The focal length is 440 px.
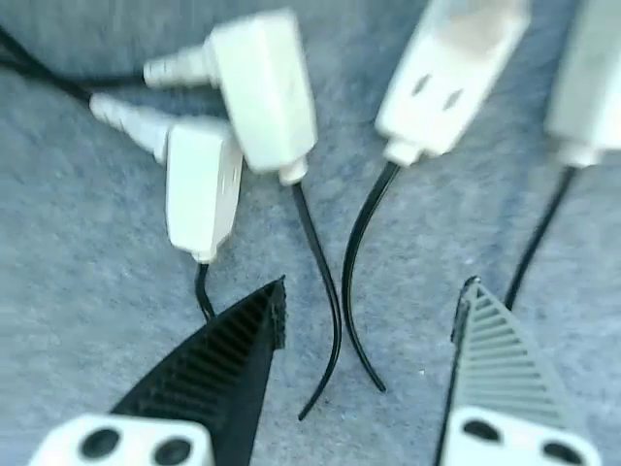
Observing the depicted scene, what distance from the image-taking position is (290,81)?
0.502 ft

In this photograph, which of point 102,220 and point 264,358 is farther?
point 102,220

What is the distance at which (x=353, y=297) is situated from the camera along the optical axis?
0.212 m

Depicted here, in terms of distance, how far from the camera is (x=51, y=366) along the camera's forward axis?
248mm

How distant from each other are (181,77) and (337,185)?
7.7 centimetres

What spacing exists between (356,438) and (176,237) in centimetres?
14.6

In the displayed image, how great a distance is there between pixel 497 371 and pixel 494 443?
0.80 inches

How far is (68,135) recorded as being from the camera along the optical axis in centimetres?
20.2

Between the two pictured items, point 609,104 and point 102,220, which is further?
point 102,220

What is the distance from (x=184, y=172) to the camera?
0.552 ft

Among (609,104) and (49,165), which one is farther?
(49,165)

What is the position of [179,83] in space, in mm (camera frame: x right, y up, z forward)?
(-51, 61, 175)

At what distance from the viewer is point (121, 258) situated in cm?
22.0

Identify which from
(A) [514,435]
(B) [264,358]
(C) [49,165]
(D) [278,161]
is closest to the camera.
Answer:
(A) [514,435]

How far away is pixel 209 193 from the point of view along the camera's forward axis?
0.171 m

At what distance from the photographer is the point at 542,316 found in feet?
0.663

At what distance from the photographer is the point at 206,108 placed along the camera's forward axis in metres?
0.192

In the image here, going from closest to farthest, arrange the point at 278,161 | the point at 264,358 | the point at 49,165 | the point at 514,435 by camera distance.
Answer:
1. the point at 514,435
2. the point at 264,358
3. the point at 278,161
4. the point at 49,165

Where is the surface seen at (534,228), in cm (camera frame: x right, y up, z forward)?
(9.7, 0.3, 18.9)

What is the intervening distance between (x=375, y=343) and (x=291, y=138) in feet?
0.373

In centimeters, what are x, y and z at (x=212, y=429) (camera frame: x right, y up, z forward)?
(-1.7, -3.6, 8.2)

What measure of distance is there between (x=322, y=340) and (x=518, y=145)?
0.126 m

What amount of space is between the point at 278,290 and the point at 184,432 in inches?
2.34
